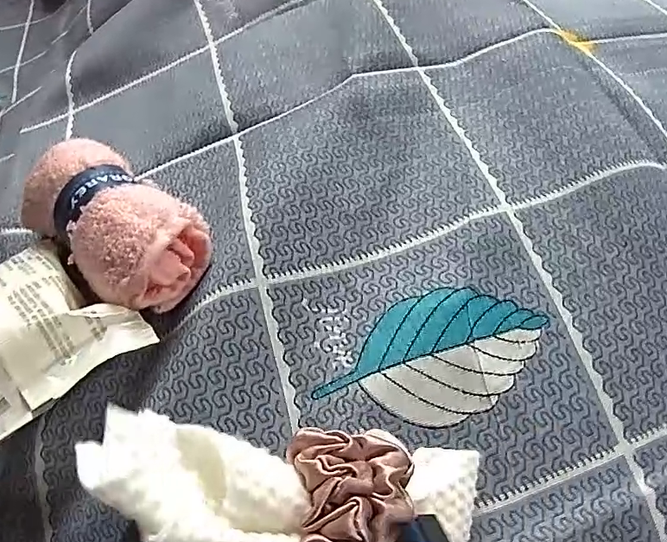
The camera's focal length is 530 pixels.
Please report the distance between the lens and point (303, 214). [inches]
9.0 in.
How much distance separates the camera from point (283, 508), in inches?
4.3 in.
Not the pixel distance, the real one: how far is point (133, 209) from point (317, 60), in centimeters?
14.7 cm.
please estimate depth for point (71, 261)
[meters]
0.212 m.
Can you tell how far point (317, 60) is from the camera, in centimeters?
28.9 cm.
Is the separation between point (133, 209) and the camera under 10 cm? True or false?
False.
